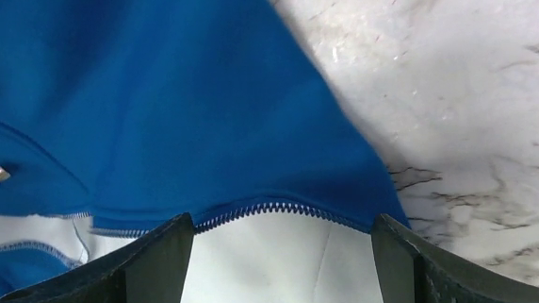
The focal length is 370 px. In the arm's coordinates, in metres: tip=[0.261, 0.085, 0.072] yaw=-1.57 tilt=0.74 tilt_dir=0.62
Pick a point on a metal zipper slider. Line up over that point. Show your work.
Metal zipper slider: pixel (0, 174)
Where the gripper would land: (328, 188)
Error right in the picture ≈ -0.202 m
Error up in the picture ≈ -0.002 m
Picture right, in the arm's axes = (cos(yaw), sin(yaw)) = (cos(-1.57), sin(-1.57)) = (0.001, -1.000)
Picture up, in the arm's axes = (-sin(yaw), cos(yaw)) = (1.000, 0.001)
Move = error right · picture right + error up · picture up = -0.202 · (0.001, -1.000) + (-0.002) · (1.000, 0.001) = (-0.002, 0.202) m
New position = tip + move = (0.261, 0.085) + (-0.002, 0.202) = (0.259, 0.287) m
Length of the move = √((-0.002)² + 0.202²) = 0.202 m
Lined up before moving (within 0.02 m)? 0.202 ≥ 0.02, so no
